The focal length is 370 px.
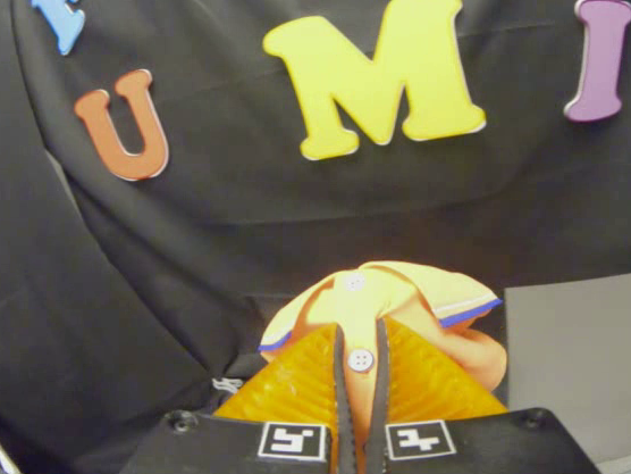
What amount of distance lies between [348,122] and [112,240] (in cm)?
84.1

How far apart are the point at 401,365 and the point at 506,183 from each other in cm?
67.8

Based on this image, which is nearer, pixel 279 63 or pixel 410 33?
pixel 410 33

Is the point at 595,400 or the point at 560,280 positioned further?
the point at 560,280

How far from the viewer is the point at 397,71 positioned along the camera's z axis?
55.9cm

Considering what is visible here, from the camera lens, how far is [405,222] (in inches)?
30.43

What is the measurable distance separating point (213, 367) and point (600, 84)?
62.51 inches

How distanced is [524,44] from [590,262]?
2.091ft

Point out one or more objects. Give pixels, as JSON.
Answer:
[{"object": "garment", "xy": [371, 302]}]

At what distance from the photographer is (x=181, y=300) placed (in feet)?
3.87

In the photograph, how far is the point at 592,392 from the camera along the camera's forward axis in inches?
10.20

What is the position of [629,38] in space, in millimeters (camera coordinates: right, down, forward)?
(583, -399, 385)

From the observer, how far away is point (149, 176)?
0.86m

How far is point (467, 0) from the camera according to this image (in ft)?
1.45

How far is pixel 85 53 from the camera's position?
67.7 cm

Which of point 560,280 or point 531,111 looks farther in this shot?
point 560,280

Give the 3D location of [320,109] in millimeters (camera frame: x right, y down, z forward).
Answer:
(6, -269, 643)

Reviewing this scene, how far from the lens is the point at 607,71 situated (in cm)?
44.7
